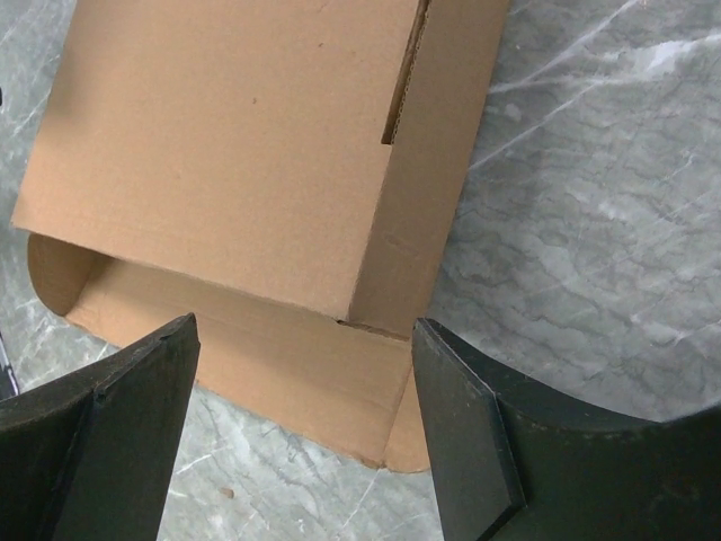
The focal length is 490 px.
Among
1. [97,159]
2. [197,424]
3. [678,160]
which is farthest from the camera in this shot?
[197,424]

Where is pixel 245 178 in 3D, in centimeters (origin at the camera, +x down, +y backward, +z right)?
(-3.7, -19.4, -4.7)

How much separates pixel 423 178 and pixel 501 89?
0.236 ft

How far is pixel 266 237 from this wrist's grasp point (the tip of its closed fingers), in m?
0.049

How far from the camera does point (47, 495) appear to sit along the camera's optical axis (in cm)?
6.6

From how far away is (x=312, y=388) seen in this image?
233 millimetres

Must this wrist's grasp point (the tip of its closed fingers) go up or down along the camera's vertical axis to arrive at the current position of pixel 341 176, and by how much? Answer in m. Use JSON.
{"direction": "up", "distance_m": 0.051}

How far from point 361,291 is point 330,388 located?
0.081m

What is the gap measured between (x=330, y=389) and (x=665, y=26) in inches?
7.92

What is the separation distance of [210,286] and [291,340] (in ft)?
0.225

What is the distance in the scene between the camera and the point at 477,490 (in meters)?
0.090

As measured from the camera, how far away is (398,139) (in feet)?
0.546

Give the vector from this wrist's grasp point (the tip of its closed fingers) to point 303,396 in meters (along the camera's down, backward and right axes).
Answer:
(0.042, -0.086, -0.011)

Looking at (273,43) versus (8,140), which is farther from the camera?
(8,140)

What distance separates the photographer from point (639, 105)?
0.195 m

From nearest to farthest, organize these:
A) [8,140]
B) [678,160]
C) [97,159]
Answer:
1. [678,160]
2. [97,159]
3. [8,140]

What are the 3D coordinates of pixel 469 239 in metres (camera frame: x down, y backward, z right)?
(-0.014, -0.219, 0.047)

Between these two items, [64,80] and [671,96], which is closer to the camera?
[671,96]

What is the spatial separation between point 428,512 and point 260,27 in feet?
0.722

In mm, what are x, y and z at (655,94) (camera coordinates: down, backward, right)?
(-67, -193, 111)

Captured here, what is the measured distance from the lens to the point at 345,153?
17.2cm

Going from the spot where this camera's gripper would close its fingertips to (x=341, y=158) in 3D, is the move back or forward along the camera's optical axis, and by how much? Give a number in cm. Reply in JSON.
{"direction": "forward", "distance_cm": 2.4}

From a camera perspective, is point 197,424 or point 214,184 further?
point 197,424

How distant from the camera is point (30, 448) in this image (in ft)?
0.202

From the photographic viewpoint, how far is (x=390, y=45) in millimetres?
172

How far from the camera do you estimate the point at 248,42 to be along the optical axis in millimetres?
209

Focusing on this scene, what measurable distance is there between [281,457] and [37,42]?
47.6cm
